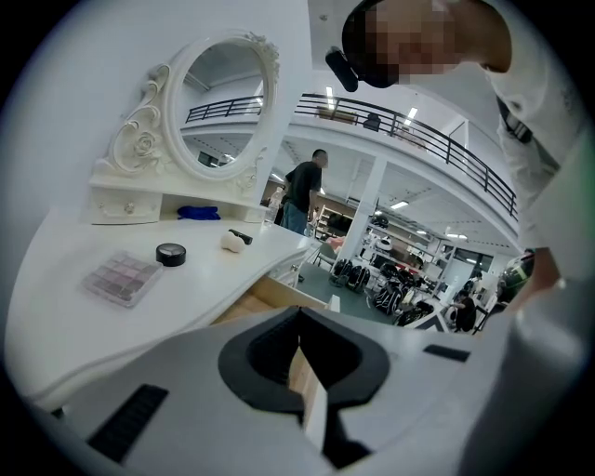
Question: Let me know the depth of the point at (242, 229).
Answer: It's roughly 0.518 meters from the lens.

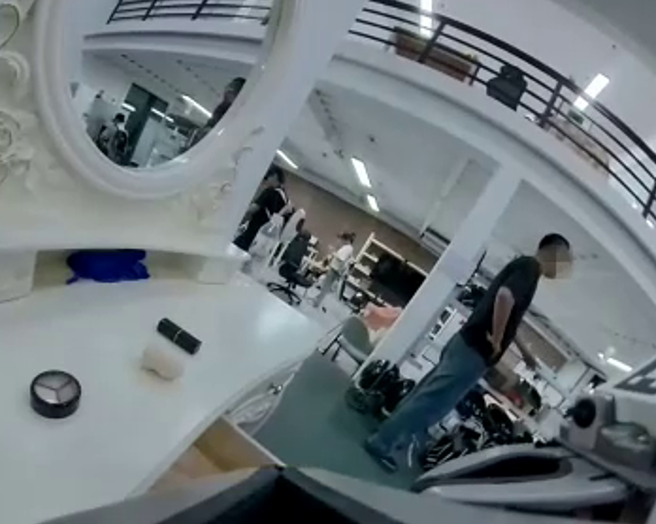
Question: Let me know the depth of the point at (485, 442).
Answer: It's roughly 2.259 meters from the lens.

